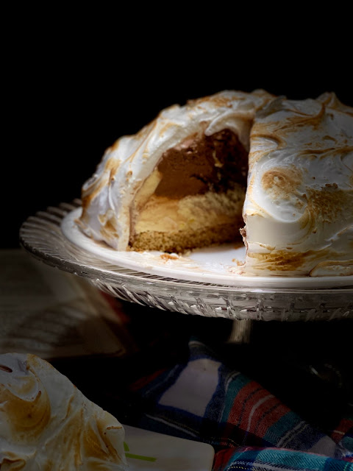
How far off is the baked alaska cake @ (176, 177) from whoever took this picture? Answer: 59.2 centimeters
